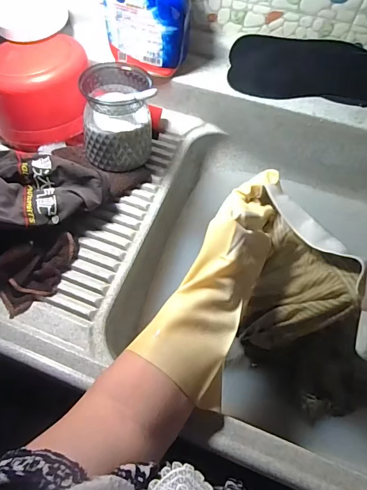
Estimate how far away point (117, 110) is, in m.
0.511
